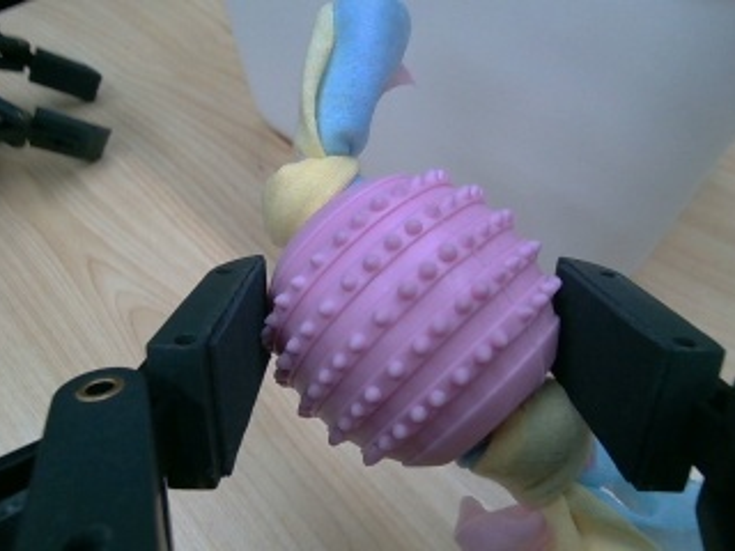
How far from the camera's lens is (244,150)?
0.313 m

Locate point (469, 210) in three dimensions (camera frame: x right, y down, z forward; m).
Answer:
(0.018, -0.012, 0.088)

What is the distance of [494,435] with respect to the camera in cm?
8.8

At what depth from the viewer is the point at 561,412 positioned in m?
0.087

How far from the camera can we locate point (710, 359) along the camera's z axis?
6.5 cm

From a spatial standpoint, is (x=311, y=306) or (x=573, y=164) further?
(x=573, y=164)

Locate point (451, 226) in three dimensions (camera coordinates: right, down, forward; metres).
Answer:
(0.014, -0.008, 0.084)

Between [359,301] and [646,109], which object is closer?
[359,301]

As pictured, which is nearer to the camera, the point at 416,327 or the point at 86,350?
the point at 416,327

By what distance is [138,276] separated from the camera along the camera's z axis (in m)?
0.259

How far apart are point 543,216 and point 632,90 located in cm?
6.4

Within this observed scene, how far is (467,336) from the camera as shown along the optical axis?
78 millimetres

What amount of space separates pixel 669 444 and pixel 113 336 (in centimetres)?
23.6

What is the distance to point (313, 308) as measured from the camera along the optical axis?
8.4cm

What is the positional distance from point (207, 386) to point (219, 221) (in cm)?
22.3

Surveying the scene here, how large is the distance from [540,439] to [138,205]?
0.270m

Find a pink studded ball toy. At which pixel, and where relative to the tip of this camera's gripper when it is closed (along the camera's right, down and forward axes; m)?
(412, 329), offset (-0.002, 0.002, -0.034)

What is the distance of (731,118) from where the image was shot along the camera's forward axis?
0.146 meters
